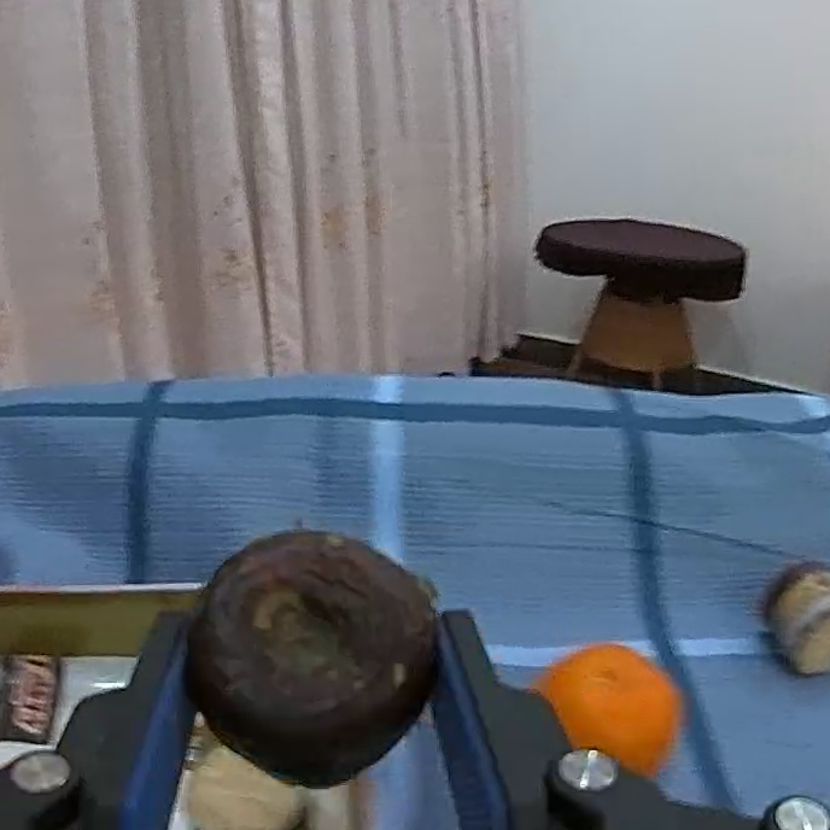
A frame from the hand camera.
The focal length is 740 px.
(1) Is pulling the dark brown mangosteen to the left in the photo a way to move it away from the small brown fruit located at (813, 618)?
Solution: Yes
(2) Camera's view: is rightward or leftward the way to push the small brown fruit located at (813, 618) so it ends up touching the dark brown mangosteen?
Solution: Leftward
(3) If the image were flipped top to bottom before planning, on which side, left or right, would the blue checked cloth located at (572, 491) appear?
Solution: Right
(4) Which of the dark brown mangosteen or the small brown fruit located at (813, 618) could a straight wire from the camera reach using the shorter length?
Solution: The dark brown mangosteen
